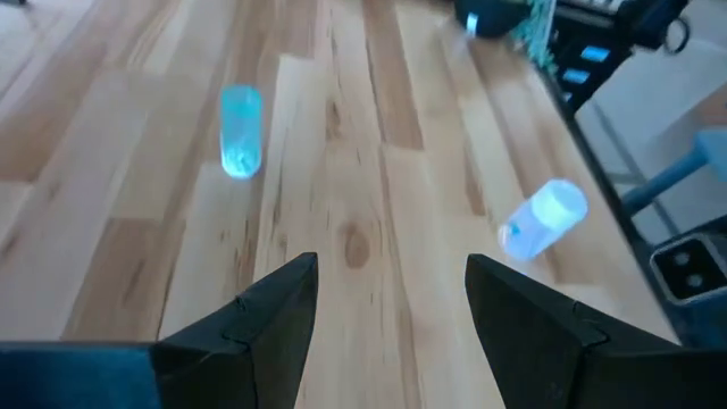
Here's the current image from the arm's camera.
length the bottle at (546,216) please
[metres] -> I make the bottle at (546,216) about 0.067 m.
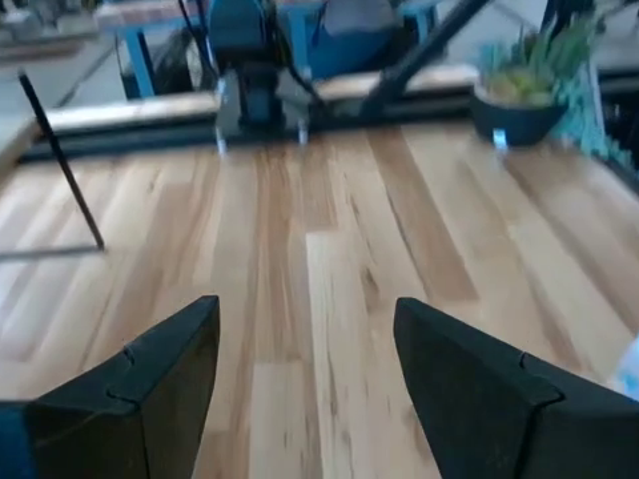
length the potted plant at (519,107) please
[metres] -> I make the potted plant at (519,107) about 0.126 m.
